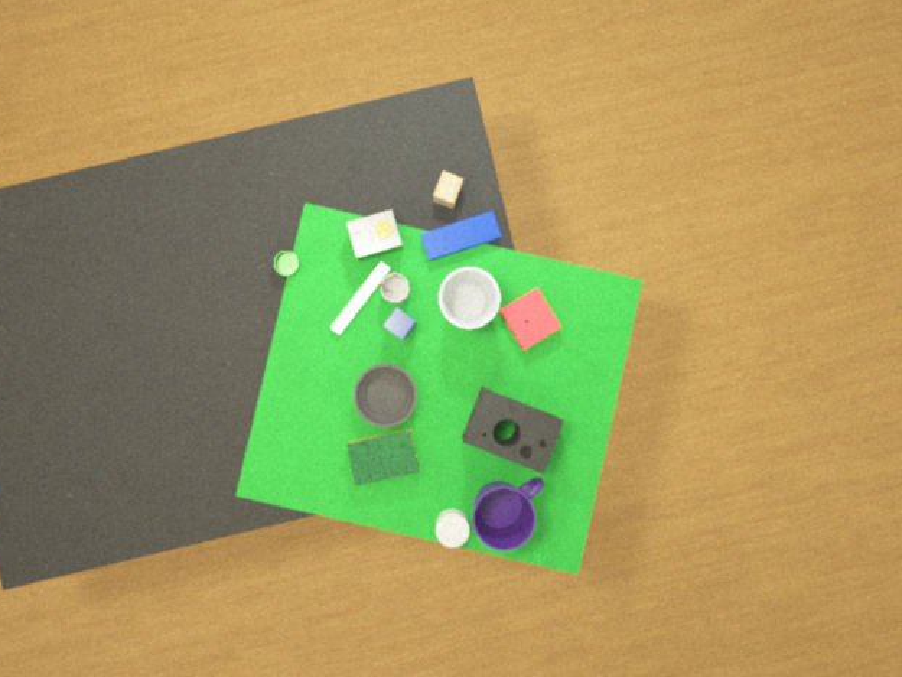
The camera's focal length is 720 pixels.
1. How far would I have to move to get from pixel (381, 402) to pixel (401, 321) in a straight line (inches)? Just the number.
5
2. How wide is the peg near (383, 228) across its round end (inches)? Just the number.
1
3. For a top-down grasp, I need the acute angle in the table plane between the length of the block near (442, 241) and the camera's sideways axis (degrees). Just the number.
18
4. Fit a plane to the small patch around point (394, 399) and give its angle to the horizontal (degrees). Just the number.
1
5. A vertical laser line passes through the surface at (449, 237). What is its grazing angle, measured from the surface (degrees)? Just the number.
90
